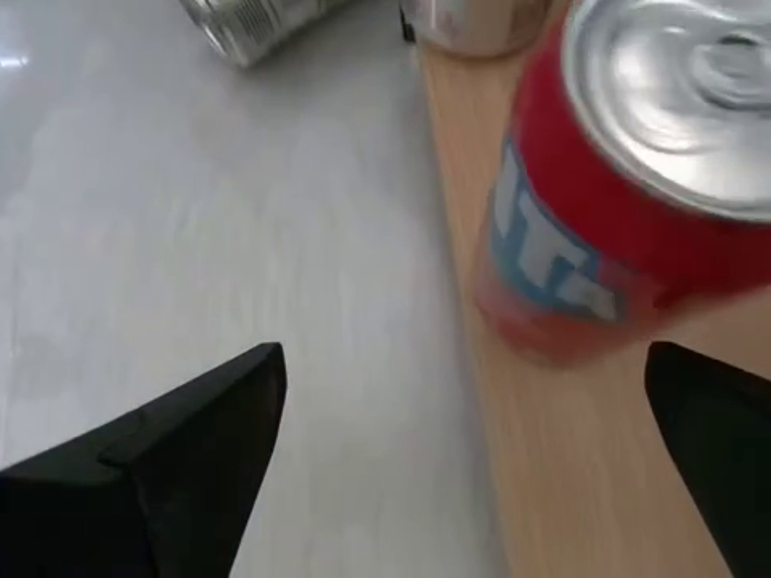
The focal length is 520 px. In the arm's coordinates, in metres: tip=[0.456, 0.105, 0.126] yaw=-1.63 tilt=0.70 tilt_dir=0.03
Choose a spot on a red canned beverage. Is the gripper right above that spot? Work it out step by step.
Red canned beverage: at (718, 118)
Spot straight below the gripper: (461, 426)
Error right in the picture ≈ 0.038 m
Error up in the picture ≈ 0.032 m
Picture right, in the arm's axes = (cos(yaw), sin(yaw)) = (cos(-1.63), sin(-1.63)) = (-0.059, -0.998)
Picture up, in the arm's axes = (-sin(yaw), cos(yaw)) = (0.998, -0.059)
Move = error right * picture right + error up * picture up = 0.038 * (-0.059, -0.998) + 0.032 * (0.998, -0.059) = (0.030, -0.040) m
Target = tip + move = (0.456, 0.105) + (0.030, -0.040) = (0.486, 0.065) m
Distance to move = sqrt(0.030^2 + (-0.040)^2) = 0.050 m
Lined up (within 0.02 m)? 0.050 >= 0.02, so no
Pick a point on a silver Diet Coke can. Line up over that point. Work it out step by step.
Silver Diet Coke can: at (248, 24)
Spot straight below the gripper: (461, 426)
Error right in the picture ≈ -0.095 m
Error up in the picture ≈ 0.177 m
Picture right, in the arm's axes = (cos(yaw), sin(yaw)) = (cos(-1.63), sin(-1.63)) = (-0.059, -0.998)
Picture up, in the arm's axes = (-sin(yaw), cos(yaw)) = (0.998, -0.059)
Move = error right * picture right + error up * picture up = -0.095 * (-0.059, -0.998) + 0.177 * (0.998, -0.059) = (0.182, 0.084) m
Target = tip + move = (0.456, 0.105) + (0.182, 0.084) = (0.638, 0.189) m
Distance to move = sqrt(0.182^2 + 0.084^2) = 0.200 m
Lined up already (within 0.02 m)? 0.200 >= 0.02, so no
